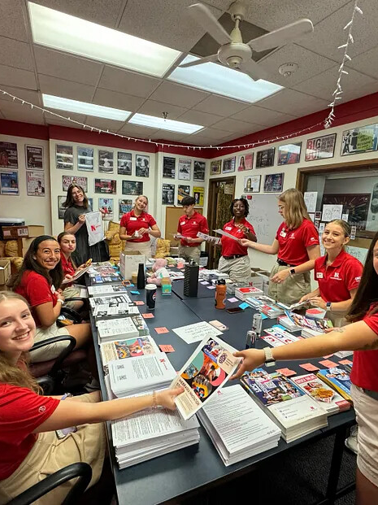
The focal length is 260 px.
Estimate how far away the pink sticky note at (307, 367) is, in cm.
139.1
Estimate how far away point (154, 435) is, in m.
0.91
